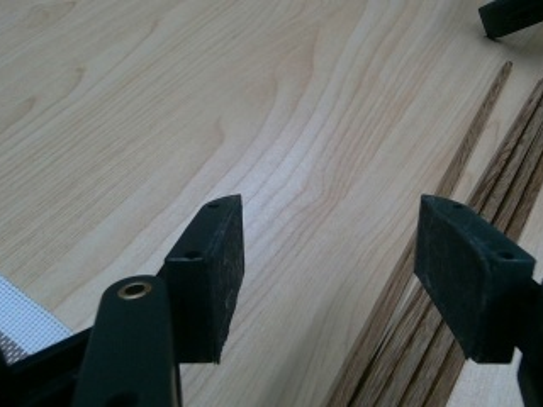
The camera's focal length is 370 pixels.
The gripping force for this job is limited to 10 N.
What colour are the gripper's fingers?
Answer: The gripper's fingers are black.
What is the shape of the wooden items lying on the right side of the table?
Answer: Long, thin and straight
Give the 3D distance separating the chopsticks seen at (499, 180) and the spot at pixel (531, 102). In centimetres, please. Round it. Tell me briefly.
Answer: I get 7 cm.
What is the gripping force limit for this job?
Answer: The gripping force limit for this job is 10 N.
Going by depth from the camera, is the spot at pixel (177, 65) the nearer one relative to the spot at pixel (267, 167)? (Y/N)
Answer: N
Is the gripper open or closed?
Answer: The gripper is open.
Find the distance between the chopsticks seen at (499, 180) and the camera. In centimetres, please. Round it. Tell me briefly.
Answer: 18 cm or so.
